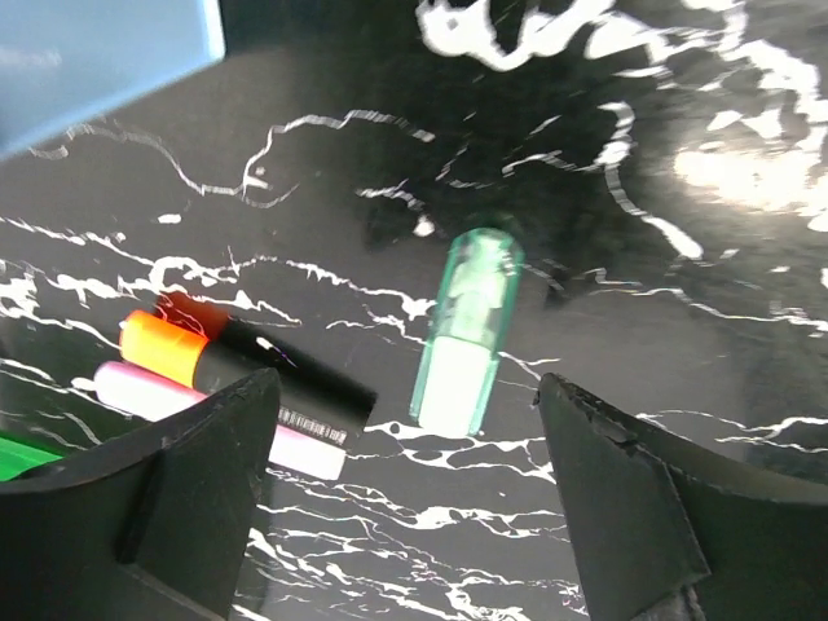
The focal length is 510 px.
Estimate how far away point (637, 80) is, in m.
0.120
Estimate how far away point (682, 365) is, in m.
0.163
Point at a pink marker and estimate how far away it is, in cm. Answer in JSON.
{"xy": [131, 388], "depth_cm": 22.5}
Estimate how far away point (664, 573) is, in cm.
7.6
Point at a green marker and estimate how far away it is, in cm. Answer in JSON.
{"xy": [479, 287], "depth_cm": 15.2}
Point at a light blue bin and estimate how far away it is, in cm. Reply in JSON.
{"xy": [79, 58], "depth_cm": 9.9}
